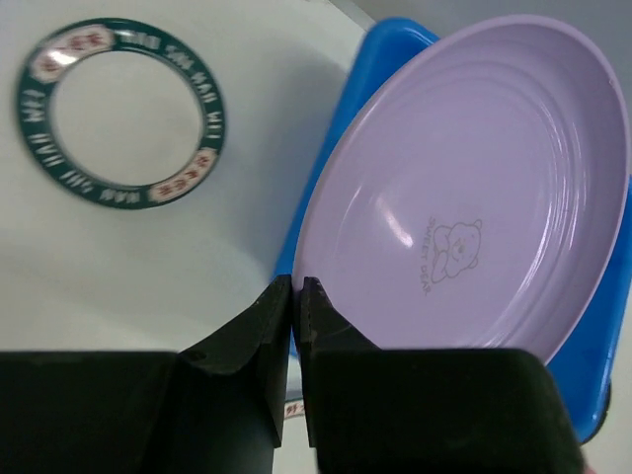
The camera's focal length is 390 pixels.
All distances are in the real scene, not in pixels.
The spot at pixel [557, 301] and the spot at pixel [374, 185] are 13.7 centimeters apart.
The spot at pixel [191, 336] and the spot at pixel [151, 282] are 6.5 centimeters apart.
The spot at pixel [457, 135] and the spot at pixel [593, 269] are 11.9 centimeters apart.
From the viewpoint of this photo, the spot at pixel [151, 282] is 37.2 centimeters away.
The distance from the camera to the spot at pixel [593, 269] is 20.9 centimeters.
